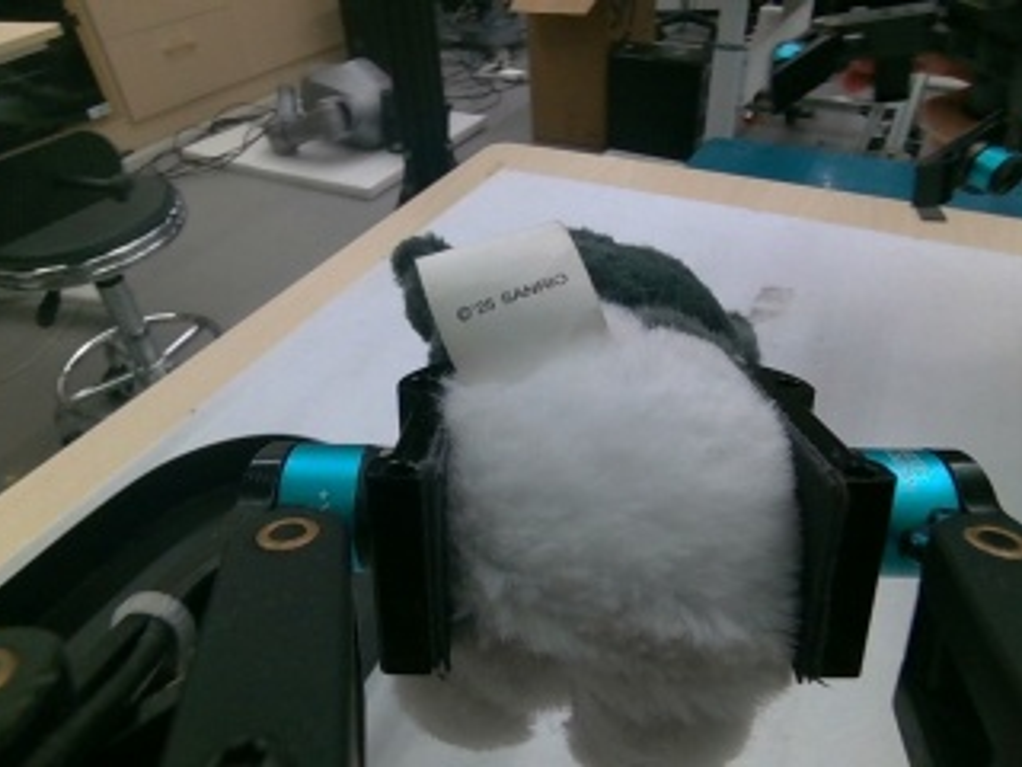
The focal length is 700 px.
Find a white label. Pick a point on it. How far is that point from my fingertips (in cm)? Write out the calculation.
Where the fingertips would meet: pixel (589, 428), depth ≈ 11.4 cm
White label: pixel (512, 298), depth ≈ 9.1 cm
Ahead = object depth − fingertip depth = 9.1 − 11.4 = -2.3 cm
Right of the fingertips ≈ -1.2 cm
Down from the fingertips ≈ -1.9 cm
Total distance = √(ahead² + right² + down²) = √((-2.3)² + (-1.2)² + (-1.9)²) = 3.2 cm
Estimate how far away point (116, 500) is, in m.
0.330
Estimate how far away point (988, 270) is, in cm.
51.1
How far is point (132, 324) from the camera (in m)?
1.260
